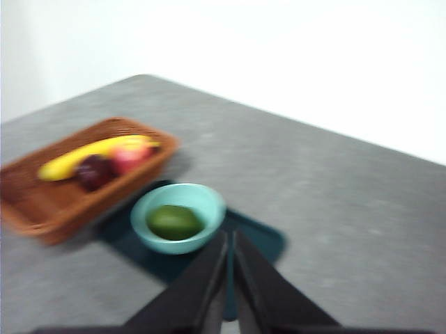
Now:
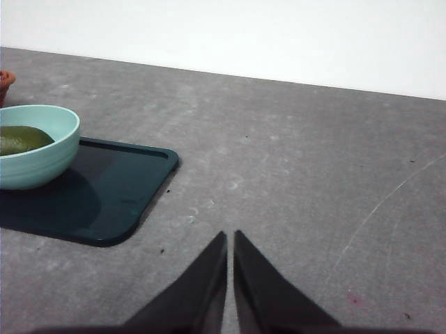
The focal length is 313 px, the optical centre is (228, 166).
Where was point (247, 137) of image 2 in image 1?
[350, 226]
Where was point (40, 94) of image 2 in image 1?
[190, 143]
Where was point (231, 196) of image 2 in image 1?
[324, 294]
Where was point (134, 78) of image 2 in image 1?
[260, 132]
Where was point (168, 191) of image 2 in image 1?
hidden
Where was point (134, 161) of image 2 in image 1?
[254, 236]
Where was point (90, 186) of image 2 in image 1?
hidden
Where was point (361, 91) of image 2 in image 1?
out of view
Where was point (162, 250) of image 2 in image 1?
out of view
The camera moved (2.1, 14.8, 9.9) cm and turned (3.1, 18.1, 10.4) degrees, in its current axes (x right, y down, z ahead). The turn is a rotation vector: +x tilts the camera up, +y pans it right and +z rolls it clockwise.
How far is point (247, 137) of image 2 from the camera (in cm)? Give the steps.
In image 1: (350, 226)
Lens distortion: small
Without the rotation = (350, 226) rotated by (-3.1, -18.1, -10.4) degrees = (256, 226)
Shift in y = 226 − 137 = 89 px
Pixels from centre = 226 − 166 = 60 px
Depth = (focal length × move down − pixels from centre × move ahead) / shift = (313 × 14.8 − 60 × 9.9) / 89 = (4632.4 − 594) / 89 = 4038.4 / 89 = 45.4 cm
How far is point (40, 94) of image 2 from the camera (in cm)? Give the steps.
In image 1: (190, 143)
Lens distortion: small
Without the rotation = (190, 143) rotated by (-3.1, -18.1, -10.4) degrees = (80, 176)
Shift in y = 176 − 94 = 82 px
Pixels from centre = 176 − 166 = 10 px
Depth = (focal length × move down − pixels from centre × move ahead) / shift = (313 × 14.8 − 10 × 9.9) / 82 = (4632.4 − 99) / 82 = 4533.4 / 82 = 55.3 cm
